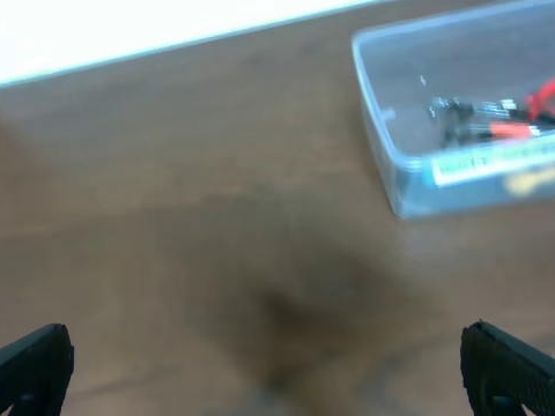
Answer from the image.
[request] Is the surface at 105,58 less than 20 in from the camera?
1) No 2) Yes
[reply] 1
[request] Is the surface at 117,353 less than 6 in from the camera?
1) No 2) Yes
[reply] 1
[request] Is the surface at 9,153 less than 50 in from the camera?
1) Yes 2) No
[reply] 1
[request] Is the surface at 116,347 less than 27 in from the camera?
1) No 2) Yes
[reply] 2
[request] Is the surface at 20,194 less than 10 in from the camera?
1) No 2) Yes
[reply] 1
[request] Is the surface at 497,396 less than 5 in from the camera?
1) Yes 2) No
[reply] 1
